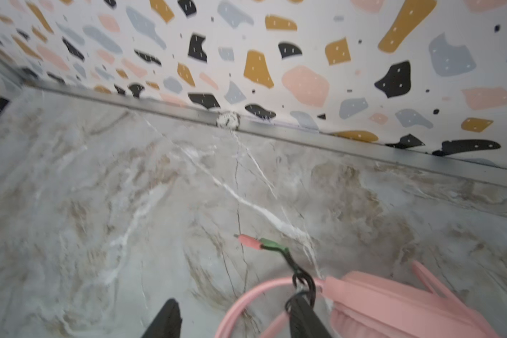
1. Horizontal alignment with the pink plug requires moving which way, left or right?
Right.
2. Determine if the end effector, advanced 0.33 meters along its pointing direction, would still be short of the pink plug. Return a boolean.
False
